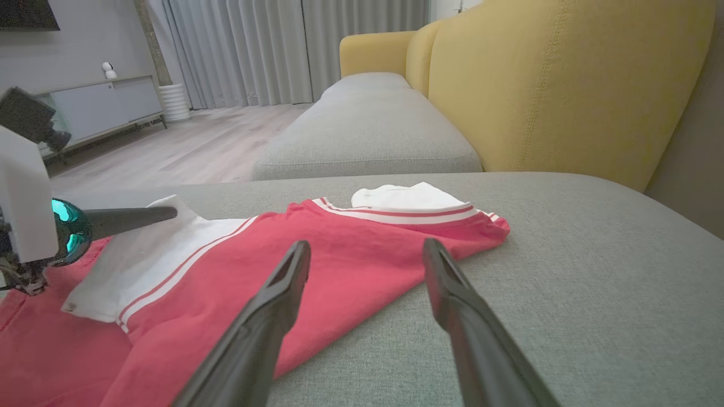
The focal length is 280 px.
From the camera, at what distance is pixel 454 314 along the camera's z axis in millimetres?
78

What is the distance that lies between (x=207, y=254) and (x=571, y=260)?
316 mm

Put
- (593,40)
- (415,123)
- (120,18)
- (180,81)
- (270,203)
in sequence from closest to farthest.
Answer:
(270,203) → (593,40) → (415,123) → (120,18) → (180,81)

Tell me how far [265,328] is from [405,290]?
157 mm

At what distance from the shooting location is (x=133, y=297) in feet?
0.682

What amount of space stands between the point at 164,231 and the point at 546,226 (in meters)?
0.385

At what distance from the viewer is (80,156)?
2.091 metres

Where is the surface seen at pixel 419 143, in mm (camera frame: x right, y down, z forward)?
(135, -196, 660)

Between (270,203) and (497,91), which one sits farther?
(497,91)

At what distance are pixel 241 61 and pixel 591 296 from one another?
13.422ft

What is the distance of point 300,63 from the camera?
132.82 inches

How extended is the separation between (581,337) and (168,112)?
12.219 feet

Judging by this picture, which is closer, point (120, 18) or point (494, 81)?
point (494, 81)

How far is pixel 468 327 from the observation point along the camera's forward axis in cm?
7.2

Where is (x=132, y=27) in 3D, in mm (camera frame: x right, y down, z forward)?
(-2318, -1996, 2673)

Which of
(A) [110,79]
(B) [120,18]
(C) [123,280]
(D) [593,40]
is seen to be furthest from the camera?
(B) [120,18]

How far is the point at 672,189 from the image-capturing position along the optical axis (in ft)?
1.705

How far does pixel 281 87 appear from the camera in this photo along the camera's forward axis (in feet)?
11.539

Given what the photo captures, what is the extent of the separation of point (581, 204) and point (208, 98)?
427.2cm

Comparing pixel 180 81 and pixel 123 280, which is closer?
pixel 123 280

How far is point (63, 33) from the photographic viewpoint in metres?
2.029

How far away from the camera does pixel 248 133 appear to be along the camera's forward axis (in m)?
2.364

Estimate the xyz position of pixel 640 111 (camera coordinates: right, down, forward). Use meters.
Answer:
(0.498, -0.206, 0.475)
